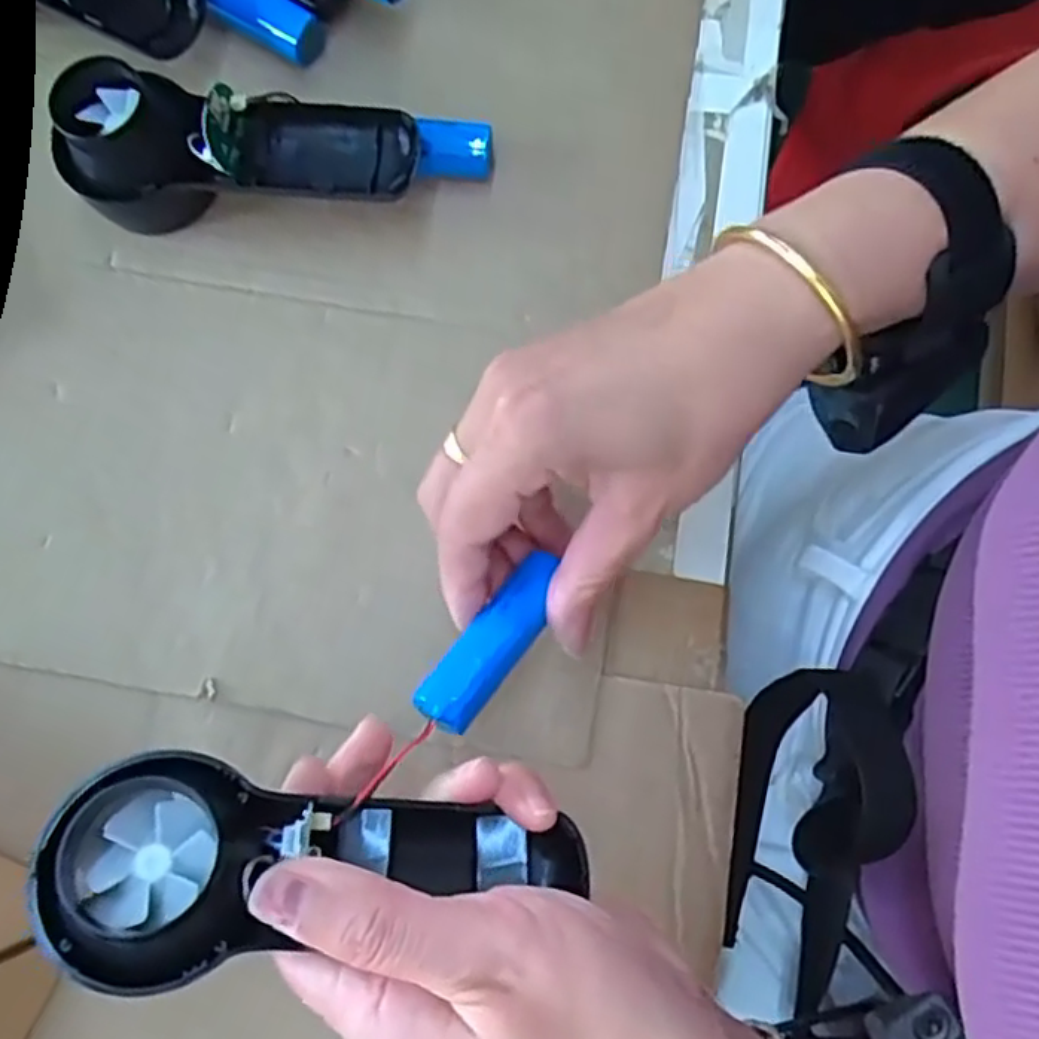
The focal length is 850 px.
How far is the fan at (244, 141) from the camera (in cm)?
36.5
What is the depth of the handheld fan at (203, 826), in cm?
24.6
